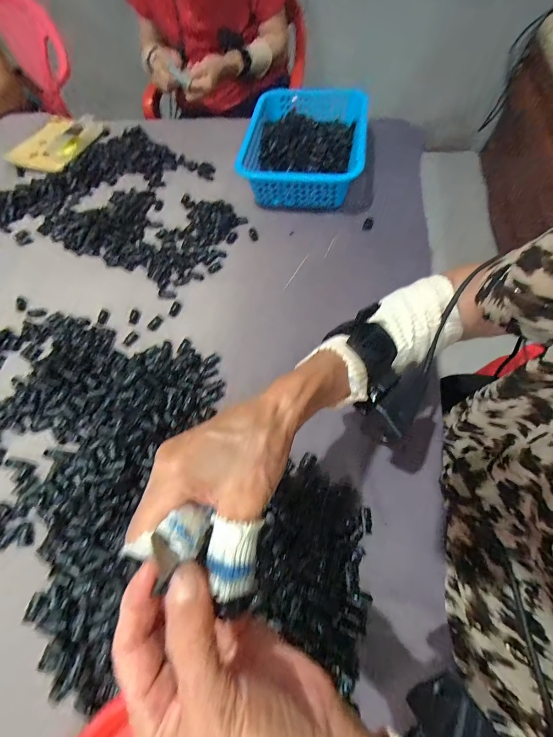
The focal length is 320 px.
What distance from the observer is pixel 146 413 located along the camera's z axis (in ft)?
1.32

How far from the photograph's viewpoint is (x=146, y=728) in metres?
0.14

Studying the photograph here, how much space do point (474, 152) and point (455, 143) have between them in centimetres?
10.6

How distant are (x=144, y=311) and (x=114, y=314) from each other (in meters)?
0.05

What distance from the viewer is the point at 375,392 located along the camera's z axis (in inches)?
10.17

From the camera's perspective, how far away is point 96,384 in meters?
0.45

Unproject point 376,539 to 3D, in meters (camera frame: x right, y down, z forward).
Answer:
(0.107, 0.183, 0.347)

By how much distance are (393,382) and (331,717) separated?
198mm

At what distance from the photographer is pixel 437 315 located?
0.915 ft

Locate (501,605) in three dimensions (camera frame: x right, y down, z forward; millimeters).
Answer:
(191, 201, 276)

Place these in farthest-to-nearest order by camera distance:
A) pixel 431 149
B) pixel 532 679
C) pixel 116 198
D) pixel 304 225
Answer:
pixel 431 149, pixel 116 198, pixel 304 225, pixel 532 679

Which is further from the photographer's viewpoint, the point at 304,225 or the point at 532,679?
the point at 304,225

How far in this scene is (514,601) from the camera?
0.891 feet

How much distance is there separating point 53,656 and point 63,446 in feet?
0.71

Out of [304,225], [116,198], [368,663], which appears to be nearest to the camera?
[368,663]

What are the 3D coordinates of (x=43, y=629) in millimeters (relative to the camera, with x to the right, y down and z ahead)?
(-235, 263, 326)

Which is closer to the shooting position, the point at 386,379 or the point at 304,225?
the point at 386,379

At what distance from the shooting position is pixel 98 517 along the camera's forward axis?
1.181 feet

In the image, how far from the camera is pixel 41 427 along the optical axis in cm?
43.2

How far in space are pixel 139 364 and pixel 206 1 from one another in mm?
904

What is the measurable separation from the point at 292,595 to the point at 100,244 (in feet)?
2.09

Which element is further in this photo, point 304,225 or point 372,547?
point 304,225

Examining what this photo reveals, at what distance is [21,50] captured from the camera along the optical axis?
1.03 m
